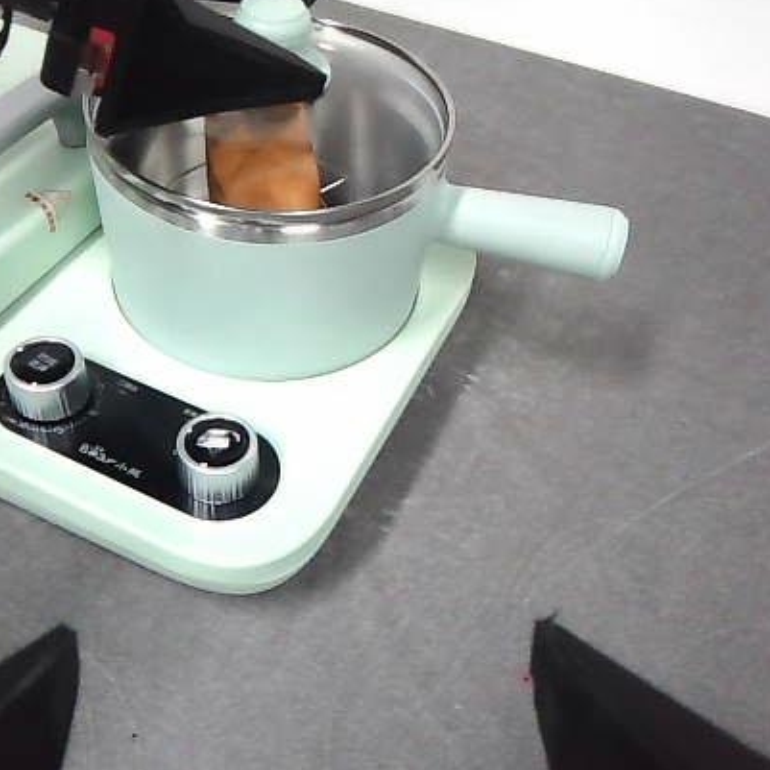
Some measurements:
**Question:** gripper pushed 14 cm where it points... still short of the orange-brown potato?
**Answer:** yes

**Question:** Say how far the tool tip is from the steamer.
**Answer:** 24.3 cm

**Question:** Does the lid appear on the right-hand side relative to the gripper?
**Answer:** yes

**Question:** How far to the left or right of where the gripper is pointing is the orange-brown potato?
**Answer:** 1.6 cm to the left

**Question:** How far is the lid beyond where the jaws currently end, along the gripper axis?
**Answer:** 33.2 cm

